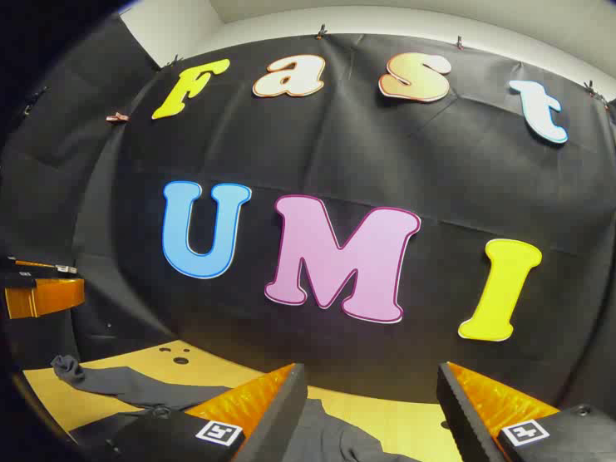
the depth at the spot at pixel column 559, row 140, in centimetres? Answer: 46.2
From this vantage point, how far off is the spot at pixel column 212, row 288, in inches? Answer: 28.6
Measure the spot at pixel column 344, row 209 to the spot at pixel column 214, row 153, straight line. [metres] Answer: 0.436
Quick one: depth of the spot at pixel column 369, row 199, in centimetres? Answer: 60.3
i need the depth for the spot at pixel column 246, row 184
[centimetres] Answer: 69.7
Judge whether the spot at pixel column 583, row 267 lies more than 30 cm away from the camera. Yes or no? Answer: Yes.
